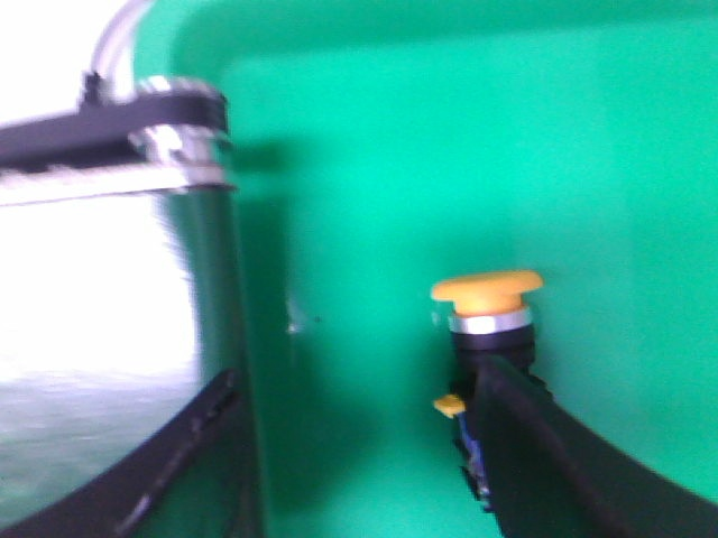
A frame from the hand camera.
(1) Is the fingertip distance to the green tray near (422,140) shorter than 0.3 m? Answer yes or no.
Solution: Yes.
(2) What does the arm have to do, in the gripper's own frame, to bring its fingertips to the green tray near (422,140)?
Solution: Right: 0.023 m, up: 0.036 m, forward: 0.127 m.
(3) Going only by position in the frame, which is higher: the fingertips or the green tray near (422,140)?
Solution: The green tray near (422,140).
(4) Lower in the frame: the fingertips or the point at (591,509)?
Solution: The point at (591,509).
